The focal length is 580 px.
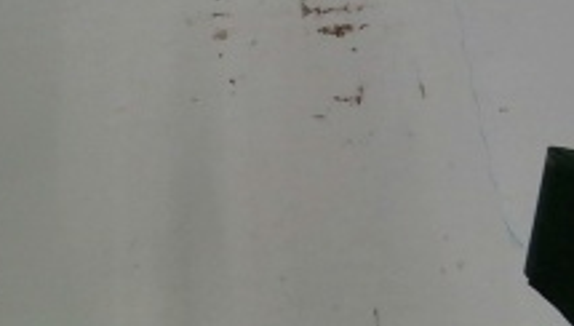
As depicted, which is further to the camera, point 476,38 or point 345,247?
point 476,38

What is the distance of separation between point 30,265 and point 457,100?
20.0 centimetres

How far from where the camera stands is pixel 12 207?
22.0 cm

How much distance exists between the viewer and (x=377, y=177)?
0.260 metres

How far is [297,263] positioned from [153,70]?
10.2 cm

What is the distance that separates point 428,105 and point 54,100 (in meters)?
0.166

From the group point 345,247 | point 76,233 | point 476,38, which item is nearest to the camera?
point 76,233

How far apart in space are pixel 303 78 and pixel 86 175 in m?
0.104

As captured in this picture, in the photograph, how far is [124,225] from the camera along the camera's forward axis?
229 millimetres

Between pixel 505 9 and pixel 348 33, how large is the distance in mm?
83

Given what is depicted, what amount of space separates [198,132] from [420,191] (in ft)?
0.326

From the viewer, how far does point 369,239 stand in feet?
0.826

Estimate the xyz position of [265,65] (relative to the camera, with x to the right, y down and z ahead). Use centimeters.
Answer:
(-1.0, -4.4, 26.1)

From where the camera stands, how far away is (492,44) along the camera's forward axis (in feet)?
0.954

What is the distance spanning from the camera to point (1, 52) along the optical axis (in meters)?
0.233

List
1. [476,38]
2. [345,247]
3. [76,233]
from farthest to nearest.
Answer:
[476,38] → [345,247] → [76,233]

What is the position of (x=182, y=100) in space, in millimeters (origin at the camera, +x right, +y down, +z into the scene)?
(-45, -27, 248)

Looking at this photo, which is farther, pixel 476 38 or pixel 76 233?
pixel 476 38

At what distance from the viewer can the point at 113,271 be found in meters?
0.224

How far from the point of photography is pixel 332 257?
24.6 cm

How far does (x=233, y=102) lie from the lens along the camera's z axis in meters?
0.253

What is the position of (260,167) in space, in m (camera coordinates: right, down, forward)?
(-0.012, 0.002, 0.248)

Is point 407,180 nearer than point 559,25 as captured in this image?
Yes
